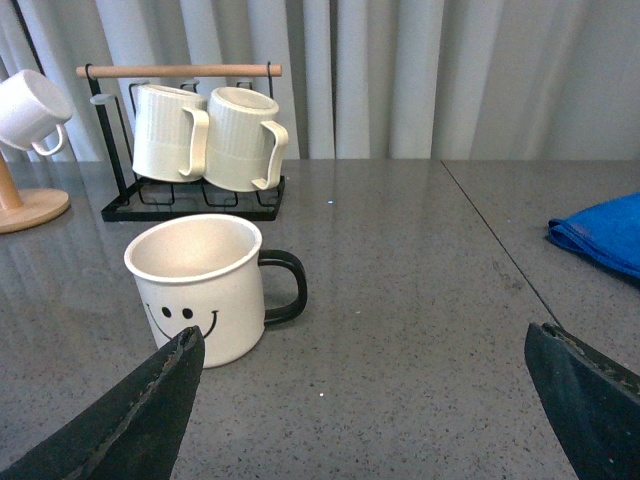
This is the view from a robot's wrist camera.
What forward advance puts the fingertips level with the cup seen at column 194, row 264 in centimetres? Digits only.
20.1
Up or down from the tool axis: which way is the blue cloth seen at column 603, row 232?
down
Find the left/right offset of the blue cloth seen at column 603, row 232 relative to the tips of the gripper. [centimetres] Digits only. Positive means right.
29.6
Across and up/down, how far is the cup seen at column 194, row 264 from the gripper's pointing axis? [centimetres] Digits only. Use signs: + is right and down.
(-11.3, 10.9)
